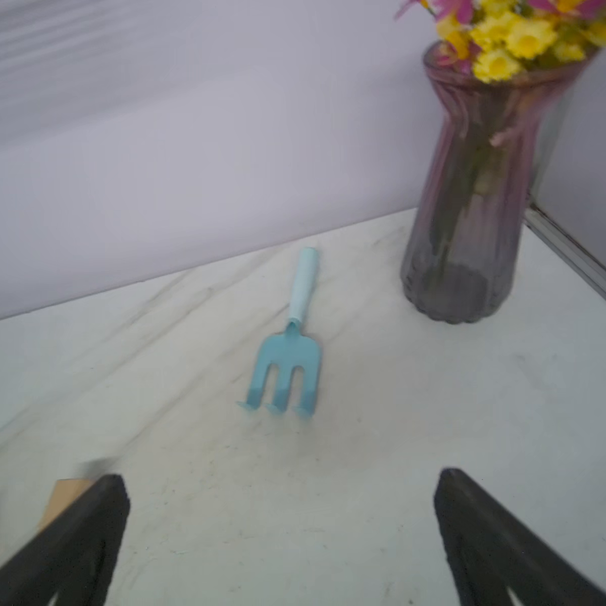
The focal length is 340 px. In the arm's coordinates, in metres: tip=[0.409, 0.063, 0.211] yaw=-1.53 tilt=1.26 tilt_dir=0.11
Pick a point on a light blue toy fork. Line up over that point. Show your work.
Light blue toy fork: at (288, 350)
Spot straight below the gripper: (341, 595)
Offset right in the picture ≈ -0.030 m
Offset up in the picture ≈ 0.184 m
Picture right, in the arm's axes = (cos(yaw), sin(yaw)) = (cos(-1.53), sin(-1.53)) = (0.041, -0.999)
Picture up, in the arm's axes = (-sin(yaw), cos(yaw)) = (0.999, 0.041)
Move = offset right · picture right + offset up · picture up = -0.030 · (0.041, -0.999) + 0.184 · (0.999, 0.041) = (0.183, 0.038) m
Target = tip + move = (0.409, 0.063) + (0.183, 0.038) = (0.592, 0.101) m
Distance to move = √(0.183² + 0.038²) = 0.187 m
Lined up already (within 0.02 m)? 0.187 ≥ 0.02, so no
